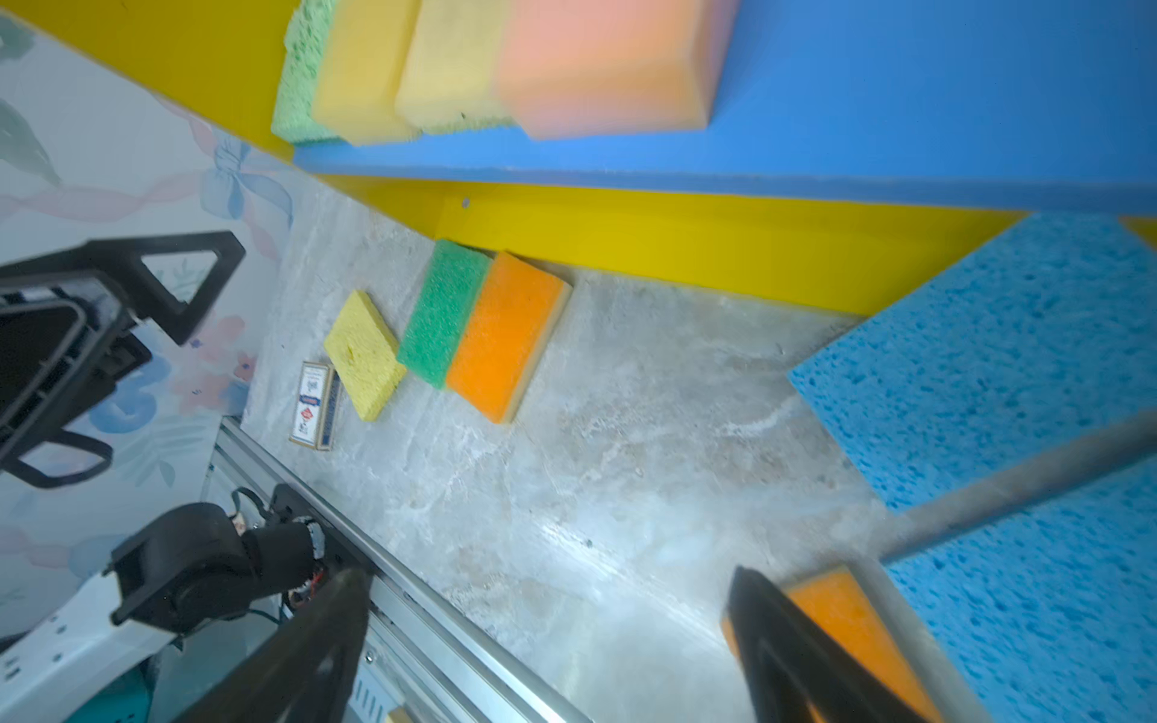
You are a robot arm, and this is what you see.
Operator: Longest visible extent of the orange-and-yellow sponge at (x=524, y=297)?
Robot: 0.112 m
Operator: Longest visible extent of the green sponge at (x=460, y=267)?
Robot: 0.114 m
Operator: The green sponge at (x=460, y=267) to the pale yellow sponge at (x=448, y=94), how far?
Robot: 0.195 m
